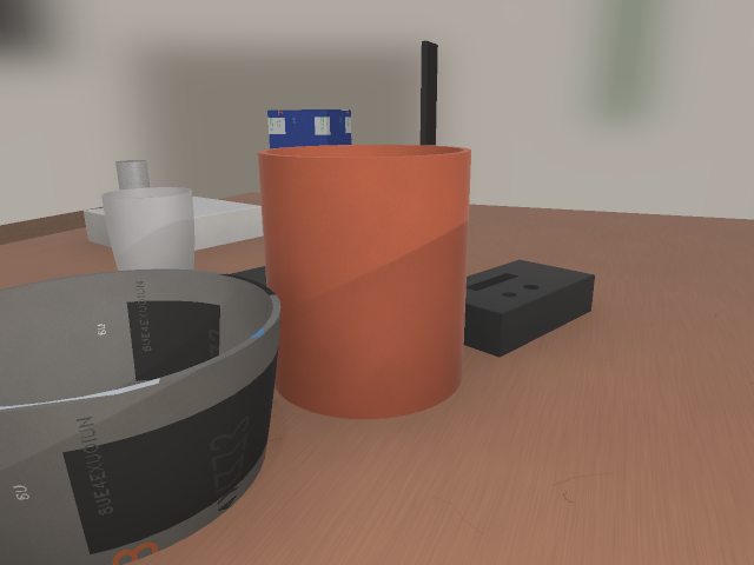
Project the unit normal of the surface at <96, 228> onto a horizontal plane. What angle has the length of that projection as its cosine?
0 deg

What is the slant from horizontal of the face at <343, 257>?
90 deg

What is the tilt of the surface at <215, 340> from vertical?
9 deg

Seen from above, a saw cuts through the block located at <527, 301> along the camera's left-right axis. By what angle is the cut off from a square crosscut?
46 deg

